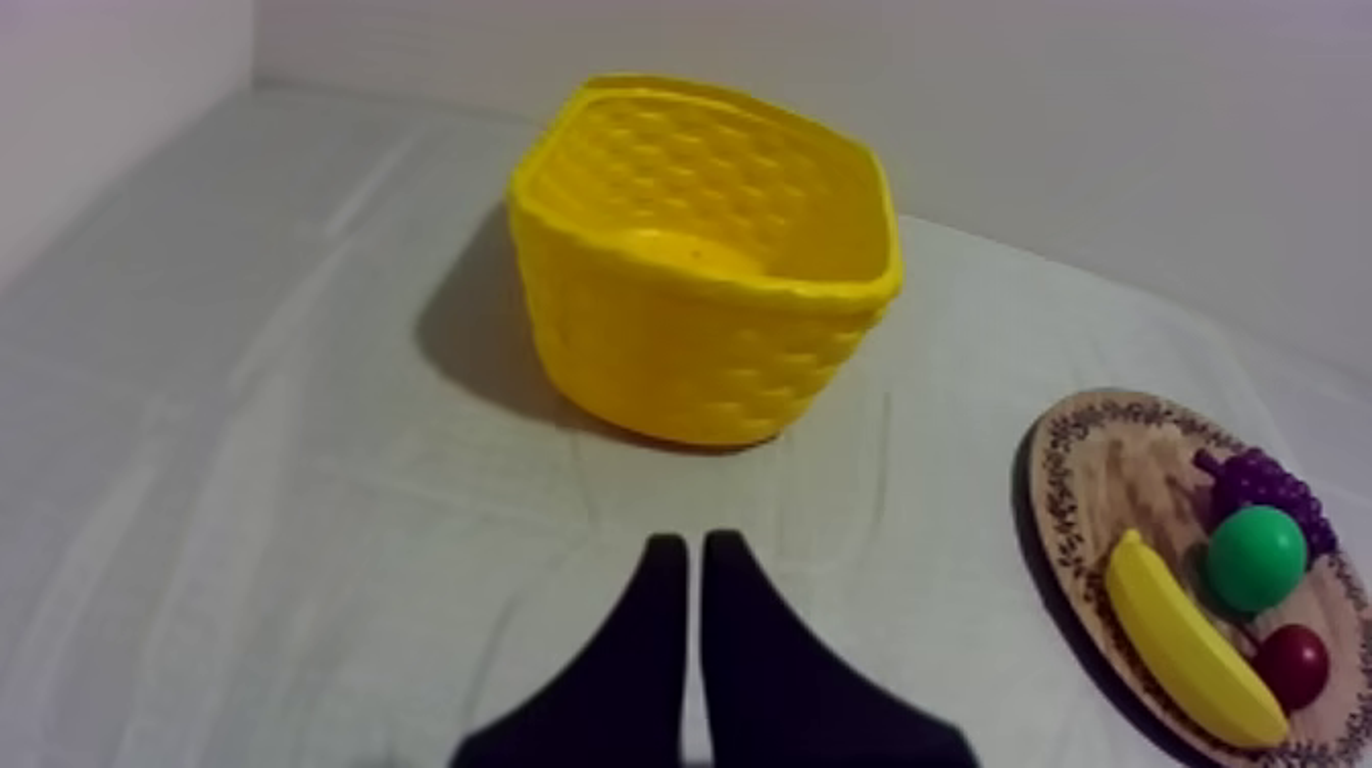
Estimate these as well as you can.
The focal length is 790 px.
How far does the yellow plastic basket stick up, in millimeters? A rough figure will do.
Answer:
116mm
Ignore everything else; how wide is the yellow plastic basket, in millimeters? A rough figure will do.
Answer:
173mm
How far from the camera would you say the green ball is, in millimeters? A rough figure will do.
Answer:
368mm
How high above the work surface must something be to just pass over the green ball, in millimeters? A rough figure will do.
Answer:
66mm
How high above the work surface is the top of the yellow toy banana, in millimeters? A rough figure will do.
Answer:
49mm
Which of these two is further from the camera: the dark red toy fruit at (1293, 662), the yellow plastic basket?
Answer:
the yellow plastic basket
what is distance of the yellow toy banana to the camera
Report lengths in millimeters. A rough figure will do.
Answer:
315mm
